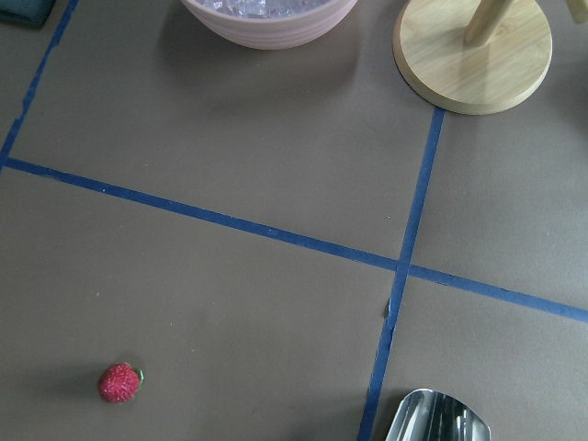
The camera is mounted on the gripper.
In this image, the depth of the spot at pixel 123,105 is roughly 421mm.
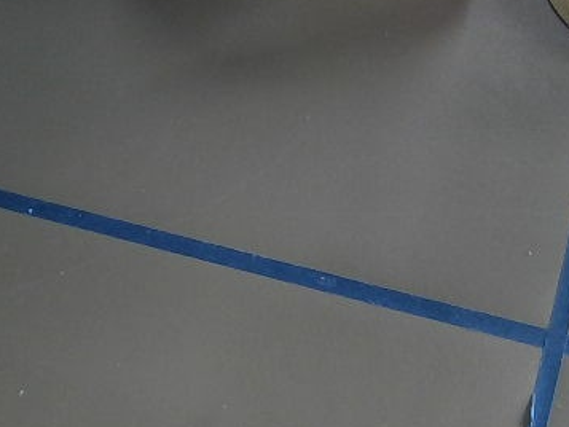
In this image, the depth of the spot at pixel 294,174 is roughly 399mm.
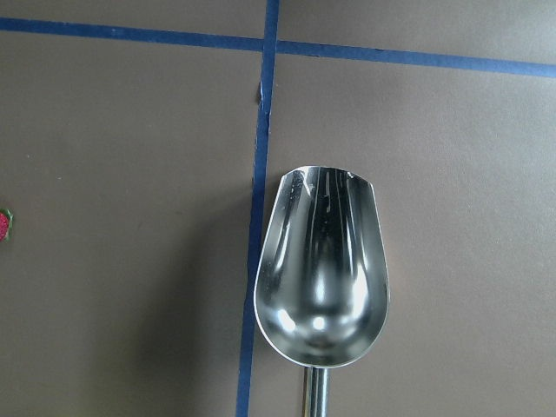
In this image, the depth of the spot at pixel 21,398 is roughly 323mm.
